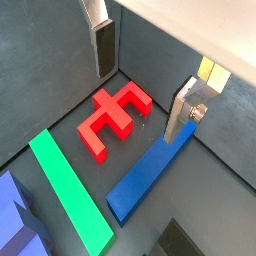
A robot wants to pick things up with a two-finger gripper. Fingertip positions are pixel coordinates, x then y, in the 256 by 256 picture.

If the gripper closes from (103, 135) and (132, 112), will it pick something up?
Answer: Yes

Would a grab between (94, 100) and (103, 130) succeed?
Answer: Yes

